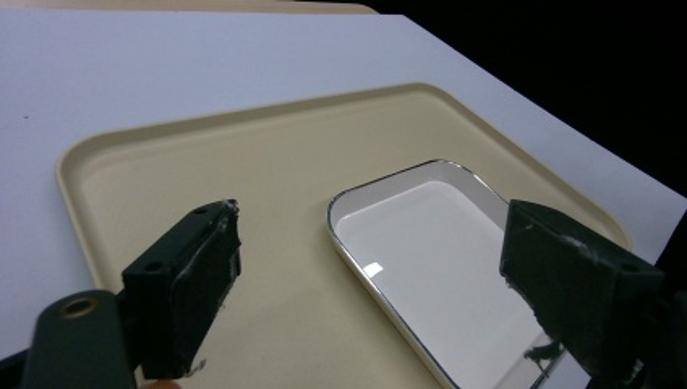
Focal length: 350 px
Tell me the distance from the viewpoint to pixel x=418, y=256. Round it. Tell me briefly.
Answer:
It's about 0.24 meters away.
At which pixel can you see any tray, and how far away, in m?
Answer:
x=268, y=153, 0.27 meters
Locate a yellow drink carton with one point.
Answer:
I don't see the yellow drink carton anywhere in the frame.
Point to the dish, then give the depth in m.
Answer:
x=438, y=243, 0.26 meters
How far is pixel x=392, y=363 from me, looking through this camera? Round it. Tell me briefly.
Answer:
Around 0.19 meters.
